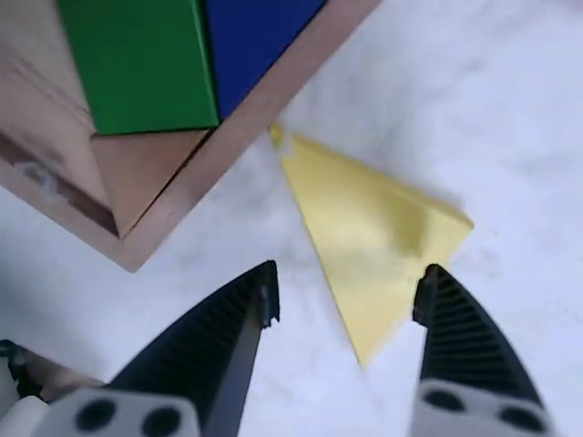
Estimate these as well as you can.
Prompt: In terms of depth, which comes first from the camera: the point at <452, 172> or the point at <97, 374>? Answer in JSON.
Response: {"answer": "point at <452, 172>"}

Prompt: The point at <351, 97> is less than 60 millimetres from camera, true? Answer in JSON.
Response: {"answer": false}

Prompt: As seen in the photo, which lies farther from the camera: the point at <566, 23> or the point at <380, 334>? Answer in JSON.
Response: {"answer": "point at <380, 334>"}

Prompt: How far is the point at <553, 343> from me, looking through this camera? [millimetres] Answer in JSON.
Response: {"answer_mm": 160}

